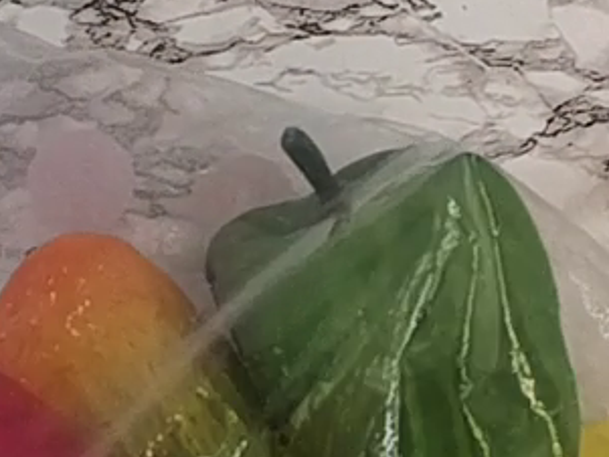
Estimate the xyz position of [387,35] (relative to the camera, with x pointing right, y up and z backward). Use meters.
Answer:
(0.026, 0.066, -0.225)

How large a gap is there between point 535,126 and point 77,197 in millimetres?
148

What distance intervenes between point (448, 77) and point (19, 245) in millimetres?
144

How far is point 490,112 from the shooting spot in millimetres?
221

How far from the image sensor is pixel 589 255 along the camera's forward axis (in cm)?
20.7

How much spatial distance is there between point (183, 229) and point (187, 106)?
0.130ft

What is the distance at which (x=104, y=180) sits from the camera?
0.193 meters

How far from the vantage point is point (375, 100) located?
0.706 ft

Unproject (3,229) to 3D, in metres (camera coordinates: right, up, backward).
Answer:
(-0.086, 0.002, -0.184)

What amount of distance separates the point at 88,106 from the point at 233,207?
56mm

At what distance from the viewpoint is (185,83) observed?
0.207m

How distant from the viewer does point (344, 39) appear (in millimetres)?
222

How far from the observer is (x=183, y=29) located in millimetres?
214

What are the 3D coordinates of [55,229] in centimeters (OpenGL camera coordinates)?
(-7.0, 0.1, -18.5)

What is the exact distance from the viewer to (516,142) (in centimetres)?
21.8

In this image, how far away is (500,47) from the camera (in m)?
0.231
